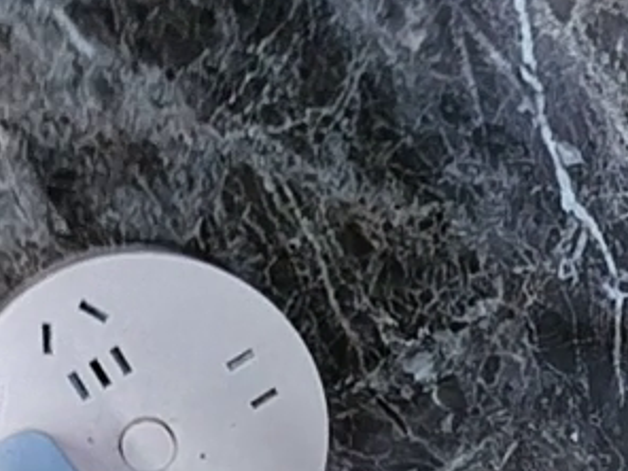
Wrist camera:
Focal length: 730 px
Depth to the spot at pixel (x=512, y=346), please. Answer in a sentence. The estimated depth of the spot at pixel (x=512, y=346) from the camera is 252 mm.
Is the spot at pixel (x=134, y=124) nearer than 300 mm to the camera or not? yes
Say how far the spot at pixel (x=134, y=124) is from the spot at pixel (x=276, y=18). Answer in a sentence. Measured point to point, the spot at pixel (x=134, y=124) and the spot at pixel (x=276, y=18) are 55 mm apart.
